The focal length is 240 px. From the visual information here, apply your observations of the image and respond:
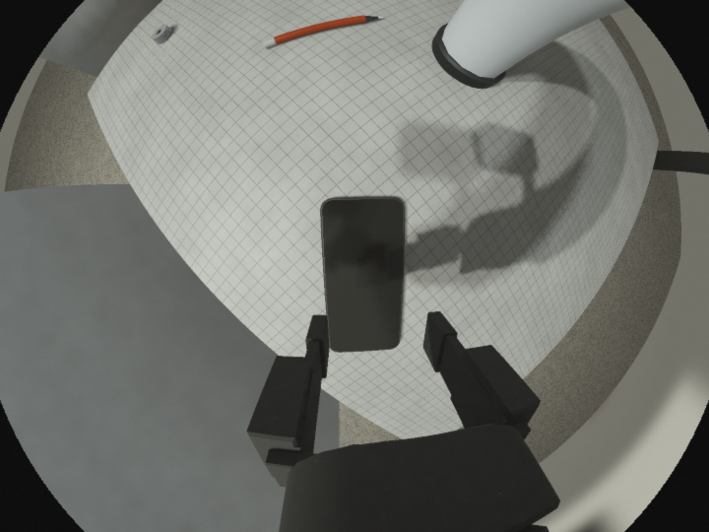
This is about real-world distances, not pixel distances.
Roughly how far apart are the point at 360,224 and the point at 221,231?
142 mm

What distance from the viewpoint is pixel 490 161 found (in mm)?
207

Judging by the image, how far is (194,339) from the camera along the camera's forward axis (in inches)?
15.12

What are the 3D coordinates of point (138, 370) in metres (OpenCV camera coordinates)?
(-0.337, 0.163, 0.230)

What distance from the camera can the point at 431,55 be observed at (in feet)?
0.570

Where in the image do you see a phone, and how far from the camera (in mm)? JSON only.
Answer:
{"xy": [363, 272], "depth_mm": 222}

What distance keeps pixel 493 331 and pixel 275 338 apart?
0.269m

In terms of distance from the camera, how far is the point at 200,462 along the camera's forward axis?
20.8 centimetres

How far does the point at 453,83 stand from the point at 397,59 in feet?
0.212

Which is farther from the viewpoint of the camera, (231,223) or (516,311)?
(516,311)

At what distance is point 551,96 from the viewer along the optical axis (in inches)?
7.15

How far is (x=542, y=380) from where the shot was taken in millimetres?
1210

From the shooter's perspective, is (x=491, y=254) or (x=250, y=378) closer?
(x=491, y=254)

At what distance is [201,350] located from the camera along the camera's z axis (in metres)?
0.381

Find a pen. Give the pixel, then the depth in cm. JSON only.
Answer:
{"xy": [317, 29], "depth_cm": 15.4}

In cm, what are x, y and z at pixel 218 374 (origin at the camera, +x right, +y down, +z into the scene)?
(-26.7, 21.3, 37.4)

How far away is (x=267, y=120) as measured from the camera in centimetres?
18.8

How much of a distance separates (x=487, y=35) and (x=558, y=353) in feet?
6.214

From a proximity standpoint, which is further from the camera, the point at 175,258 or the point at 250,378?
the point at 175,258
